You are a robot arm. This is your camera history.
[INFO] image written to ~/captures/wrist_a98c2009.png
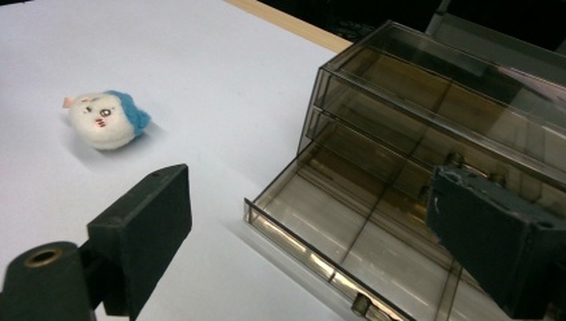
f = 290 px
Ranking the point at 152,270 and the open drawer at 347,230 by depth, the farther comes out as the open drawer at 347,230.
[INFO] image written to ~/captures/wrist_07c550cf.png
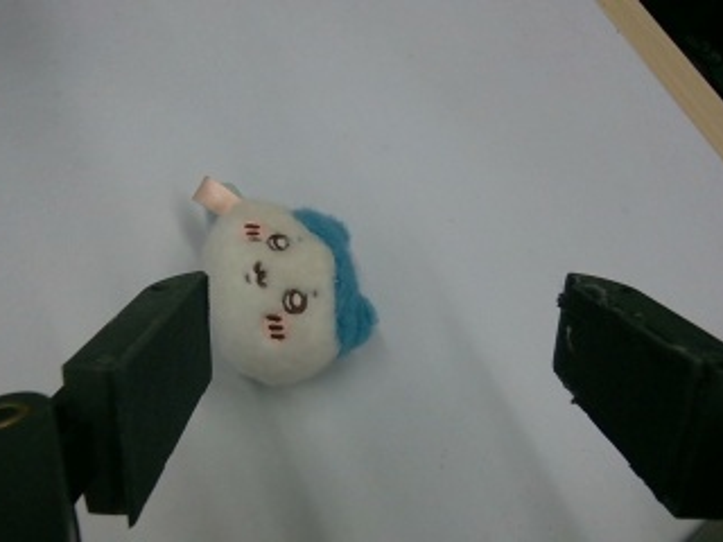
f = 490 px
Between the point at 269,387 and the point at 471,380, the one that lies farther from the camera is the point at 471,380.
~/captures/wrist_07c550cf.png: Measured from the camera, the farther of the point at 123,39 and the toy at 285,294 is the point at 123,39.
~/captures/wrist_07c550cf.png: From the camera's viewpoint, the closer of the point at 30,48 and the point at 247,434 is the point at 247,434.
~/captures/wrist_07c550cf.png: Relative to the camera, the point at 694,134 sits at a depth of 329 millimeters.
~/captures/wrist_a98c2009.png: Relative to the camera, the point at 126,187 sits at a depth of 234 millimeters.
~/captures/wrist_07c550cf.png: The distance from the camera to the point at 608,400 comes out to 83 millimeters.
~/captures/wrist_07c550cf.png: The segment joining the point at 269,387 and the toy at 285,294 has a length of 41 millimeters.
